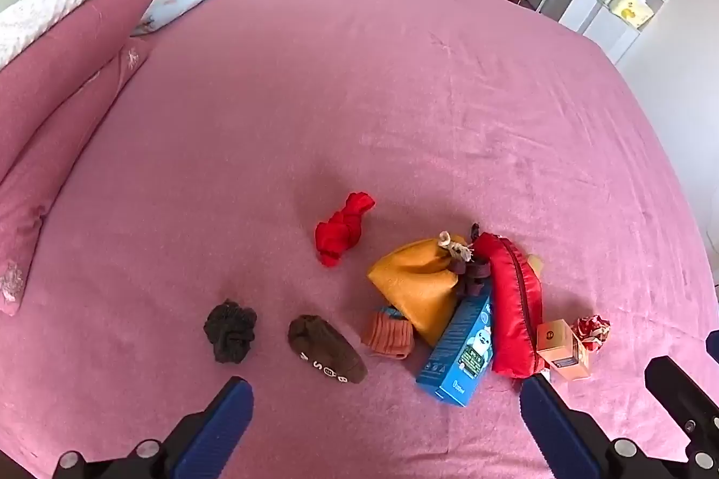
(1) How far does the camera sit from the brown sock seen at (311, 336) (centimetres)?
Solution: Roughly 34.3 centimetres.
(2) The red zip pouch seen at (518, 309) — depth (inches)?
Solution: Looks like 14.0 inches.
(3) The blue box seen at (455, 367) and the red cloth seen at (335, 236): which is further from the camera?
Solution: It's the red cloth.
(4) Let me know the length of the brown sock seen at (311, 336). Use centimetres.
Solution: It's about 10.0 centimetres long.
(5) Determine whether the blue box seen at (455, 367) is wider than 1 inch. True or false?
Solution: True.
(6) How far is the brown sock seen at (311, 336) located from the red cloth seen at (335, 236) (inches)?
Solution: About 4.6 inches, straight-line.
